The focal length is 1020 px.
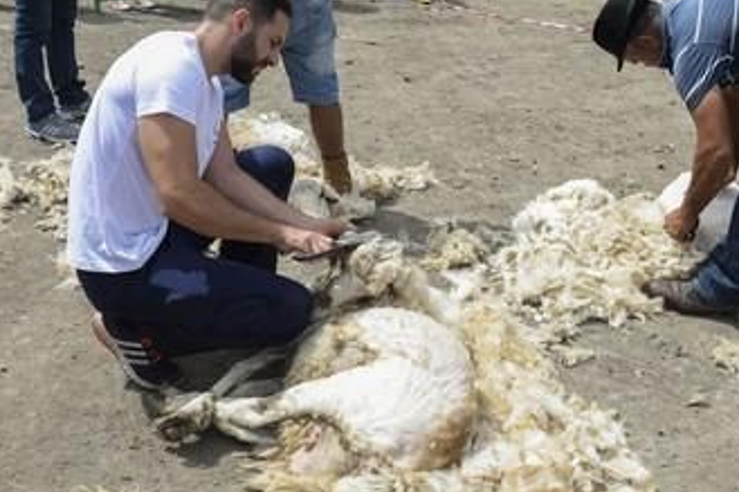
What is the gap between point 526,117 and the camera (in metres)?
7.21

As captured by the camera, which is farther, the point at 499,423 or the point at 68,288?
the point at 68,288

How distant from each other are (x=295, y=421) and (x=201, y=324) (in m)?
0.49

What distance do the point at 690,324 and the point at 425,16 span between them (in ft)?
20.4

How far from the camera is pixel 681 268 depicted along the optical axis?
4.78m

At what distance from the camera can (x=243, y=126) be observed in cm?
633

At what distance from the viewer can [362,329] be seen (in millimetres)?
3599

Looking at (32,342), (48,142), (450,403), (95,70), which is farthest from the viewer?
(95,70)

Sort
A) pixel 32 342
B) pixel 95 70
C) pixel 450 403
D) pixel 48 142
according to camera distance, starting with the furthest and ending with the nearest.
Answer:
pixel 95 70 → pixel 48 142 → pixel 32 342 → pixel 450 403

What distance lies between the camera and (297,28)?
508 cm

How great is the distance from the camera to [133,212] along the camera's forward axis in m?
3.58

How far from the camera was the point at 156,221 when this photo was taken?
3622 mm

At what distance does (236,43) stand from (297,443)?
137cm

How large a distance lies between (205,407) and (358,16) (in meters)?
7.02

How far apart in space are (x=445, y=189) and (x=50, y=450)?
2929mm

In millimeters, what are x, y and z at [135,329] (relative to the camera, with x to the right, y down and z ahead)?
(-832, 292, 3742)

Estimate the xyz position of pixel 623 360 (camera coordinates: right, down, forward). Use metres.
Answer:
(1.08, 0.49, 4.31)

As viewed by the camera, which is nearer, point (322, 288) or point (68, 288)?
point (322, 288)

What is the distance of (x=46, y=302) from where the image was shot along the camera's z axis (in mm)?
4747

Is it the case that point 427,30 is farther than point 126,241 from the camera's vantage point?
Yes

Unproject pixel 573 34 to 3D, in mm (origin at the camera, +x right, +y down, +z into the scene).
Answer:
(1951, -2015, 9463)

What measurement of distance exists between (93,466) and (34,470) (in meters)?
0.19

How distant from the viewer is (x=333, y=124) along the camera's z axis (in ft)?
17.5
